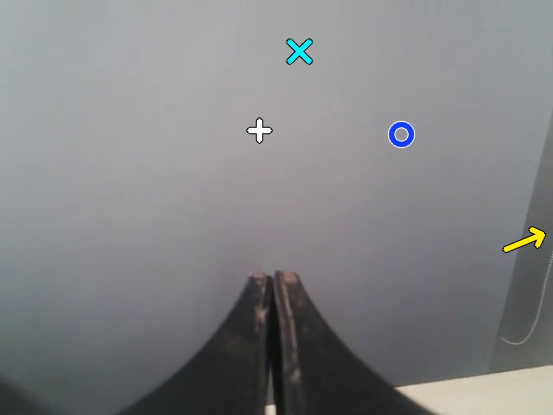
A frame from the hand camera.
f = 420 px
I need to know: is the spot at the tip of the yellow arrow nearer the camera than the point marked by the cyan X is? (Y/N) N
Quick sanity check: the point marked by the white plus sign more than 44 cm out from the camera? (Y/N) Y
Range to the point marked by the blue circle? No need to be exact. 65 cm
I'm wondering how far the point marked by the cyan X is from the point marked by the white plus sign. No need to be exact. 13 cm
